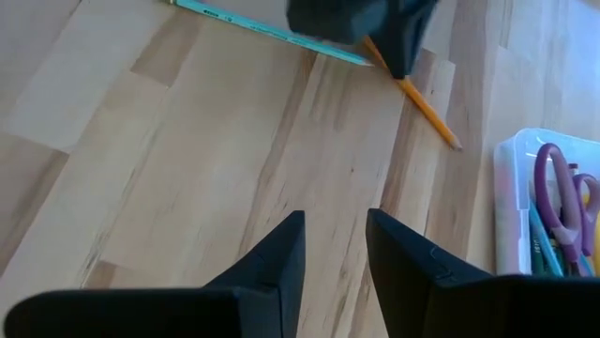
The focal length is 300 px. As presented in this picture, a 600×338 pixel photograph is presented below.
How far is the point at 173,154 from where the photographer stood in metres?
0.211

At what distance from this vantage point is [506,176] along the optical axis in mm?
263

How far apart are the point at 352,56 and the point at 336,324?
21.4cm

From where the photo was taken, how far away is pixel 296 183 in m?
0.229

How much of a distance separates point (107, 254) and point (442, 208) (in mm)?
252

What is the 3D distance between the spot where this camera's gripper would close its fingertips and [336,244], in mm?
125

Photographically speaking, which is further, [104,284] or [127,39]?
[127,39]

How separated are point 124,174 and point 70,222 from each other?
0.042 meters

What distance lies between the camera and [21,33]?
0.662 feet

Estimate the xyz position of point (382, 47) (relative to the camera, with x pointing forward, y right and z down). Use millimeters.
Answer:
(251, 65, -102)

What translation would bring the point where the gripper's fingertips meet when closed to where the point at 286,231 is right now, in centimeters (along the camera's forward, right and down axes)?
(-2.4, -1.6, -0.1)

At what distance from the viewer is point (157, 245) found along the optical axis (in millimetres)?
197

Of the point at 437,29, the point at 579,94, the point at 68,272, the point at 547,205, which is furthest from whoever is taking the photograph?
the point at 579,94

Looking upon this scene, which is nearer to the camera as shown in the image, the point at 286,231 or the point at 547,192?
the point at 286,231

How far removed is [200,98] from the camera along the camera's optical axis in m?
0.224

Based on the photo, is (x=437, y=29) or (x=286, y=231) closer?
(x=286, y=231)

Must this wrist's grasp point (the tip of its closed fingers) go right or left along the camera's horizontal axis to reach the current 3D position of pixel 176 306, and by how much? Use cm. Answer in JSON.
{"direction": "left", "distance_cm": 2.5}

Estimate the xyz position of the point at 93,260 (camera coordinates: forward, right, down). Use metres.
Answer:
(0.186, -0.131, 0.056)

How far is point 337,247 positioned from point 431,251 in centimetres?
16.1

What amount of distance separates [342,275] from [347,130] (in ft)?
0.373

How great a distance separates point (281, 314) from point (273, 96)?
0.199 meters

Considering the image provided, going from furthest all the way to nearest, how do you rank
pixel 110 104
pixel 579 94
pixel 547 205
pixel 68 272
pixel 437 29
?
pixel 579 94
pixel 437 29
pixel 547 205
pixel 110 104
pixel 68 272

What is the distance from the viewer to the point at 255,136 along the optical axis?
229 millimetres

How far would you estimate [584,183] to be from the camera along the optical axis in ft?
0.918

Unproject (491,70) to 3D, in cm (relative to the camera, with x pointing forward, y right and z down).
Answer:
(30.5, 18.9, -10.0)

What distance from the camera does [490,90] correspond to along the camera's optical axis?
29.9 centimetres

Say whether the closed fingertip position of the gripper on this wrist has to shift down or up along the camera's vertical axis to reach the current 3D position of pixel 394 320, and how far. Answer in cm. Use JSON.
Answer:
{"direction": "down", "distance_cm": 2.1}
